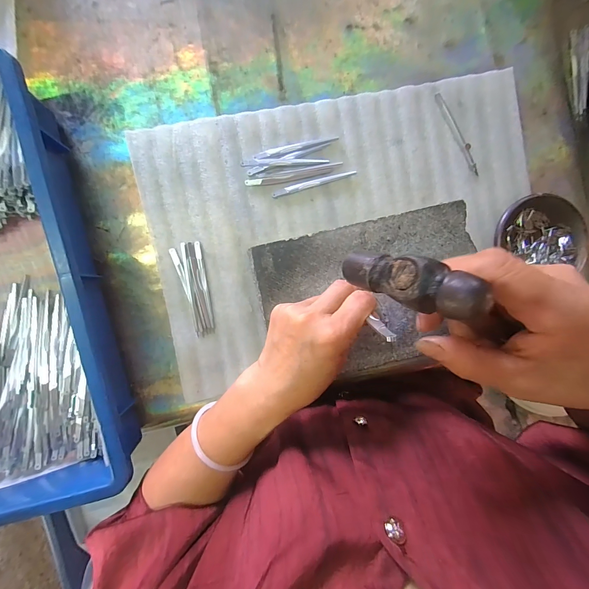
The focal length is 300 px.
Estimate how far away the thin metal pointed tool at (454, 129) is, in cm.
35.8
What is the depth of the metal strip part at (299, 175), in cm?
35.3
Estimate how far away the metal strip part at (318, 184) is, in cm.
35.3
